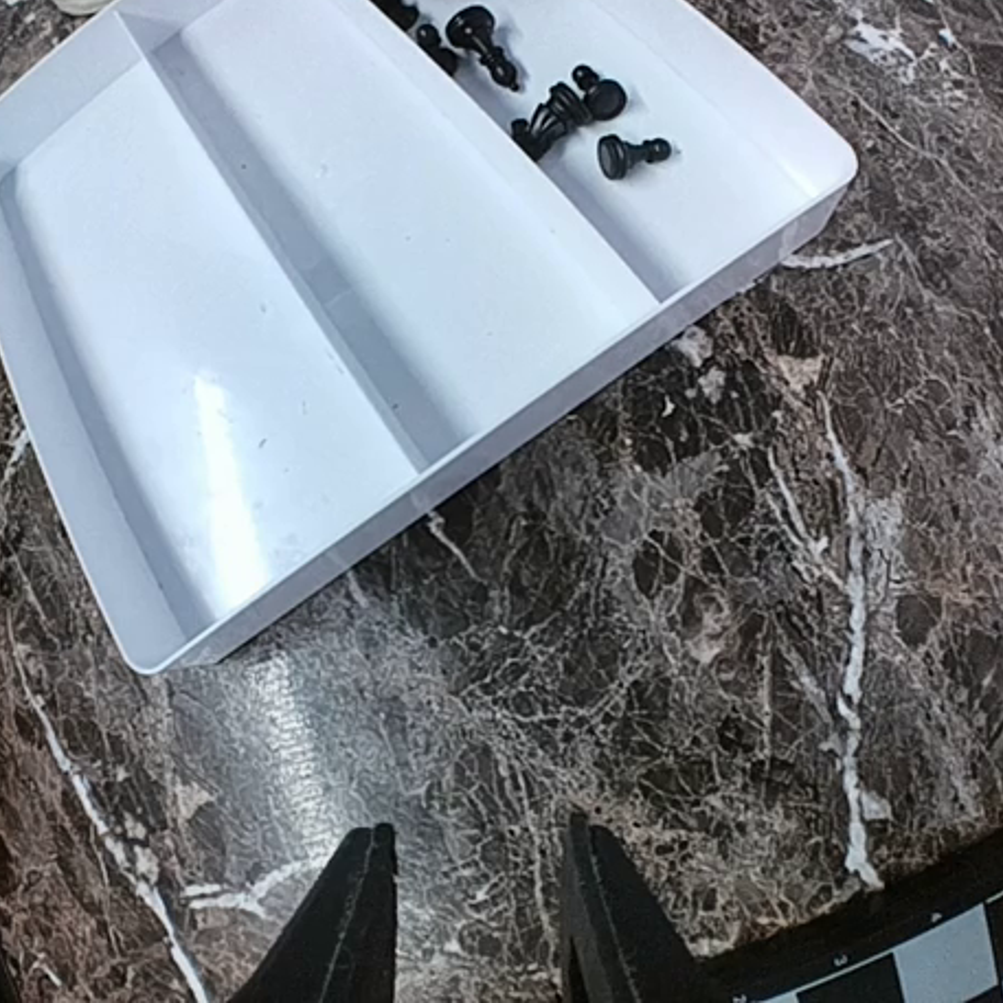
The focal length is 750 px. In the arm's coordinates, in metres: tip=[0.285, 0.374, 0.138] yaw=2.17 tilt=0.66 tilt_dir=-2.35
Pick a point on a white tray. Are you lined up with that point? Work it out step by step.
White tray: pixel (288, 288)
Going straight down, the gripper lands at: (540, 736)
Error right in the picture ≈ -0.085 m
Error up in the picture ≈ 0.147 m
Picture right, in the arm's axes = (cos(yaw), sin(yaw)) = (cos(2.17), sin(2.17)) = (-0.564, 0.826)
Picture up, in the arm's axes = (-sin(yaw), cos(yaw)) = (-0.826, -0.564)
Move = error right × picture right + error up × picture up = -0.085 × (-0.564, 0.826) + 0.147 × (-0.826, -0.564) = (-0.073, -0.153) m
Target = tip + move = (0.285, 0.374) + (-0.073, -0.153) = (0.212, 0.221) m
Distance to move = √((-0.073)² + (-0.153)²) = 0.170 m
Lined up (within 0.02 m)? 0.170 ≥ 0.02, so no
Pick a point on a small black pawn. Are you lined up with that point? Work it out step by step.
Small black pawn: pixel (620, 156)
Going straight down, the gripper lands at: (540, 736)
Error right in the picture ≈ 0.031 m
Error up in the picture ≈ 0.182 m
Picture right, in the arm's axes = (cos(yaw), sin(yaw)) = (cos(2.17), sin(2.17)) = (-0.564, 0.826)
Picture up, in the arm's axes = (-sin(yaw), cos(yaw)) = (-0.826, -0.564)
Move = error right × picture right + error up × picture up = 0.031 × (-0.564, 0.826) + 0.182 × (-0.826, -0.564) = (-0.168, -0.077) m
Target = tip + move = (0.285, 0.374) + (-0.168, -0.077) = (0.117, 0.297) m
Distance to move = √((-0.168)² + (-0.077)²) = 0.185 m
Lined up (within 0.02 m)? 0.185 ≥ 0.02, so no
